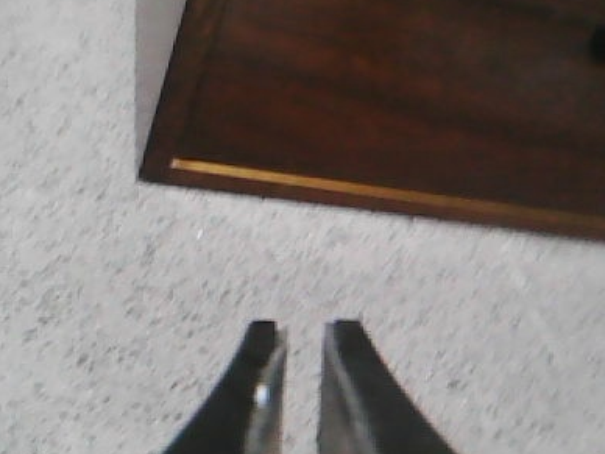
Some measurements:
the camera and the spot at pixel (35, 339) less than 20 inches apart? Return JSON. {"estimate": true}
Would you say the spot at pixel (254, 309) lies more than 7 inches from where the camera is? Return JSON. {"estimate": true}
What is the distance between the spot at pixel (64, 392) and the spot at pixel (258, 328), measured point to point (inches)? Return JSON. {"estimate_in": 6.0}
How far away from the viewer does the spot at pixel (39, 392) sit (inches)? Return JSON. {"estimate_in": 9.6}
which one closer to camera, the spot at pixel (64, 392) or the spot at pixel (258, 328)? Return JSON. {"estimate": "spot at pixel (258, 328)"}
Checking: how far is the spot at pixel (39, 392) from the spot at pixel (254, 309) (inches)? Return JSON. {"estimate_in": 3.2}
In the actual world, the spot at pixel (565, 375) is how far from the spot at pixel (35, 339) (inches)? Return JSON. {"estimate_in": 8.1}
